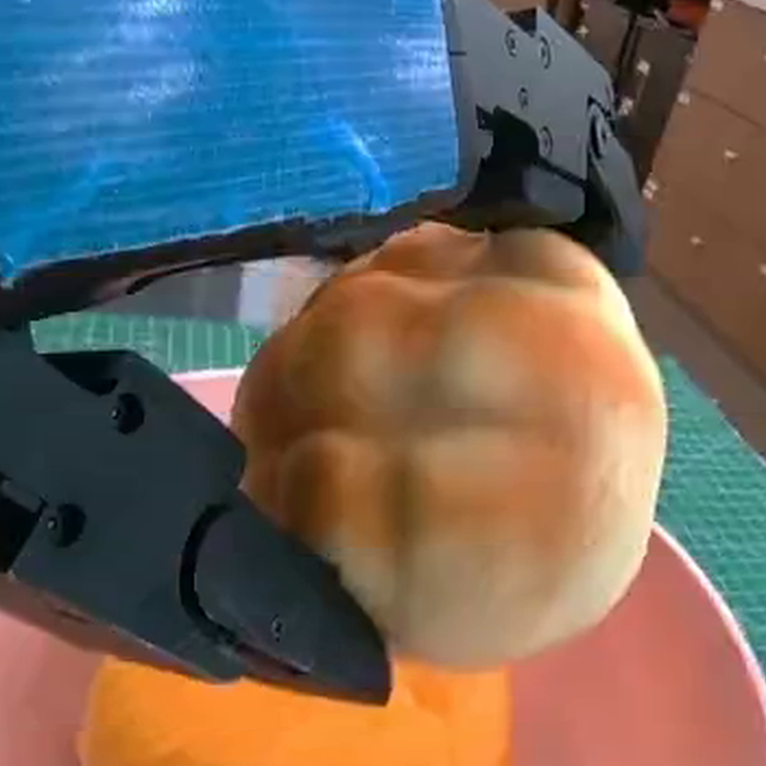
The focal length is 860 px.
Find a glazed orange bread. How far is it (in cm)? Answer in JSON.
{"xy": [271, 762], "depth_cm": 19.7}
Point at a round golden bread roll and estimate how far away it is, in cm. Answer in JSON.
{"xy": [450, 422], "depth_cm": 11.0}
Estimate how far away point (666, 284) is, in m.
2.367
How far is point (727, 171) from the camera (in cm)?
217.9
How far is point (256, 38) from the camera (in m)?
0.068
